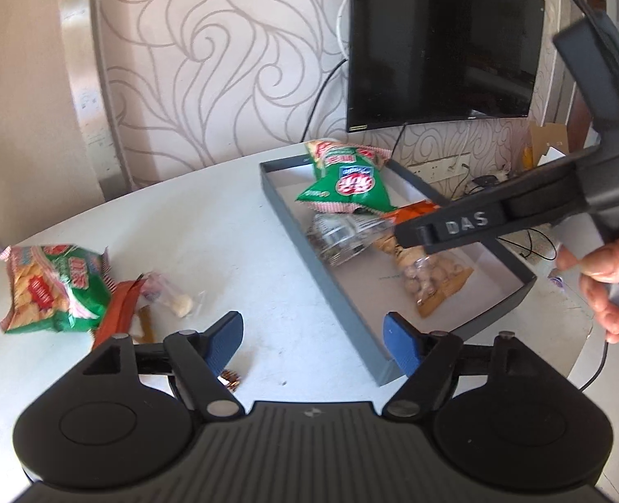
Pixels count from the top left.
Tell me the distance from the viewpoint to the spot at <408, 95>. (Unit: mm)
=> 614
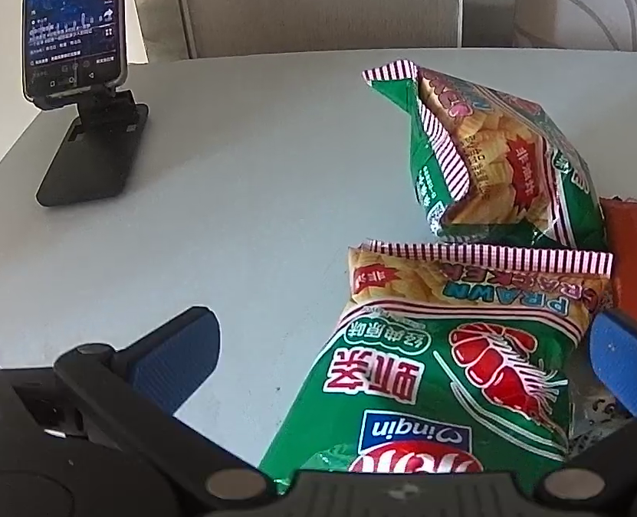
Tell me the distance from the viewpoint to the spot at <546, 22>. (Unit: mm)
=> 544
